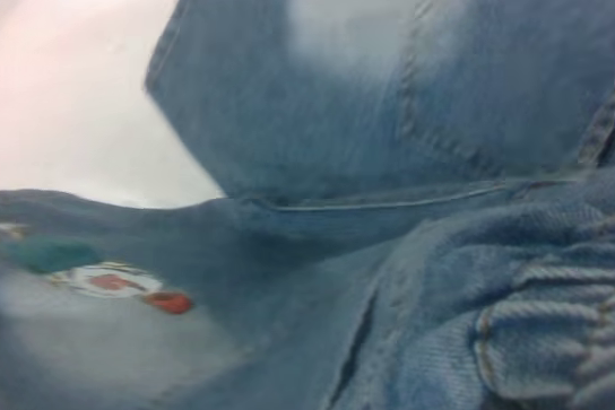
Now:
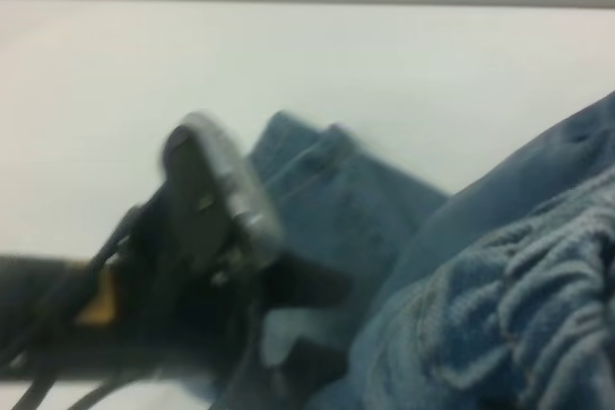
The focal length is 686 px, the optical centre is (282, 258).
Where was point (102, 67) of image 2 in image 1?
out of view
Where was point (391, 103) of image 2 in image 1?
out of view
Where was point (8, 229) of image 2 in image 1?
[85, 132]
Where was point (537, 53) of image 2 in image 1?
out of view
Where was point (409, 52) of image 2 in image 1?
out of view
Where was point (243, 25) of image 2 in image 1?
out of view
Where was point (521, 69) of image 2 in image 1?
out of view
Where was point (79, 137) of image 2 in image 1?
[121, 15]
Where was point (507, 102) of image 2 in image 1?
out of view
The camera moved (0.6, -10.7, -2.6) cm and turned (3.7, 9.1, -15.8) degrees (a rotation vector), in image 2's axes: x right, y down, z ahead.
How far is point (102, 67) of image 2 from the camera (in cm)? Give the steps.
Match in image 1: out of view, so can't triangulate
Depth ≈ 62.9 cm
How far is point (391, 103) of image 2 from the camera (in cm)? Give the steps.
Match in image 1: out of view, so can't triangulate
Depth ≈ 43.0 cm
